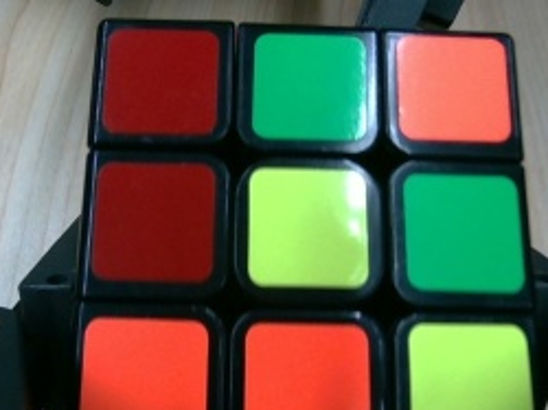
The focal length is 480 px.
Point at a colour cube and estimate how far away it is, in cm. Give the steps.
Location: (303, 336)
Opposite edges: (82, 239), (527, 255)
Span in the image = √((527 − 82)² + (255 − 239)²) = 445 px
Actual span ≈ 5.2 cm
Distance from the camera = focal length × actual span ÷ span in the image = 480 × 5.2 ÷ 445 = 5.6 cm
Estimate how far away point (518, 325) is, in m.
0.05
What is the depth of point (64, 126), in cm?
15.0
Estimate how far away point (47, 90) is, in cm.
15.7
